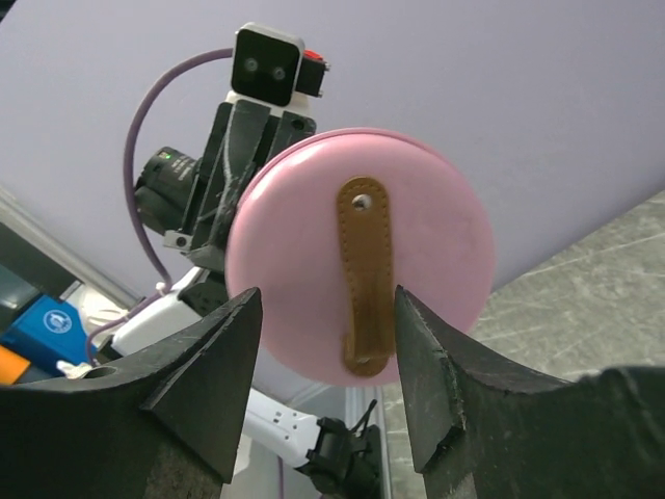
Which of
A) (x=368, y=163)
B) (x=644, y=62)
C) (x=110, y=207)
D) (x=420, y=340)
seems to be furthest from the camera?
(x=110, y=207)

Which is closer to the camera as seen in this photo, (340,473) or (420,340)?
(420,340)

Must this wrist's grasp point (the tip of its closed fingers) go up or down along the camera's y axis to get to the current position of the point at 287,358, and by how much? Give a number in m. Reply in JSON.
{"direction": "down", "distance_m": 0.026}

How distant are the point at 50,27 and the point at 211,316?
0.715m

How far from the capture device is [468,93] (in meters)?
0.638

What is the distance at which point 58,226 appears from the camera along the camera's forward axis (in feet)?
2.498

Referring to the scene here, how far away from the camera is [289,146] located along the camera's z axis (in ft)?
0.767

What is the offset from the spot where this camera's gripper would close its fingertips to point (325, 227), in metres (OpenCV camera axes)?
(0.000, -0.025, -0.008)

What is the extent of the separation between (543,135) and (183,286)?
600 millimetres

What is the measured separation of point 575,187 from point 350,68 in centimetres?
43.7

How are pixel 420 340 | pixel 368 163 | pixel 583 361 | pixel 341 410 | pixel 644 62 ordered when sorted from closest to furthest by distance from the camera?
pixel 420 340 → pixel 368 163 → pixel 583 361 → pixel 644 62 → pixel 341 410

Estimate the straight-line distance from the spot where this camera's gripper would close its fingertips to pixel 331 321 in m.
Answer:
0.011

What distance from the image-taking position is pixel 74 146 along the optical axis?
0.685m

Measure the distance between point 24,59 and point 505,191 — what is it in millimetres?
803

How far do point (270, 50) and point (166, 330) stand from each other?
1.013 feet

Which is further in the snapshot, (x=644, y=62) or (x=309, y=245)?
(x=644, y=62)

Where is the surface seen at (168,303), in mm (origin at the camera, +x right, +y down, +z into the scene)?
(-167, 54, 399)

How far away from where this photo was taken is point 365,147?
13.8 centimetres

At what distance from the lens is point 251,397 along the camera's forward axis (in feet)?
1.902

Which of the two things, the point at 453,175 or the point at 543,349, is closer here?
the point at 453,175

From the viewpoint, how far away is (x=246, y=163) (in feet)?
0.687

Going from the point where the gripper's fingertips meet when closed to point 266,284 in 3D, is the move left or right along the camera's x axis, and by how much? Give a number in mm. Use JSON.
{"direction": "left", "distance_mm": 22}

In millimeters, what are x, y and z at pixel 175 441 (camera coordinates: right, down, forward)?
(-31, 36, 75)

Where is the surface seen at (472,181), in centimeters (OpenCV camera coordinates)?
(22.9, -11.4, 70.7)

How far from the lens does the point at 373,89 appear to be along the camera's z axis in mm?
638

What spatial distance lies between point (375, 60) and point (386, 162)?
0.544m

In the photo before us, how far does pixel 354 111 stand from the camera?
65.4 centimetres
